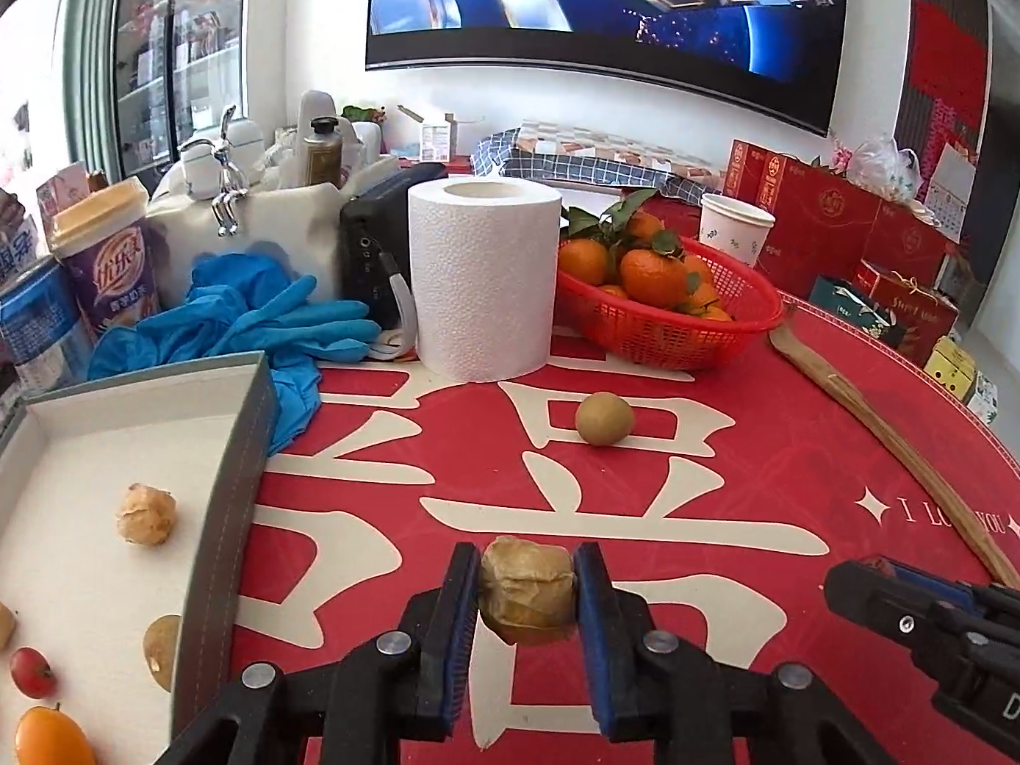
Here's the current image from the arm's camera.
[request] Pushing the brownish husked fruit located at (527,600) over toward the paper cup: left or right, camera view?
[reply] Right
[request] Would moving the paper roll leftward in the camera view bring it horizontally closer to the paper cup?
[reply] No
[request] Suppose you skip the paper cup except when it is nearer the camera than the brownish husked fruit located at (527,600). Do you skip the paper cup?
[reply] Yes
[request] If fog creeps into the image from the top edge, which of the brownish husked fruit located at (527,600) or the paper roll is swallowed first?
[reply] The paper roll
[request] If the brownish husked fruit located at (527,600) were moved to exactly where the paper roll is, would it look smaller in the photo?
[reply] Yes
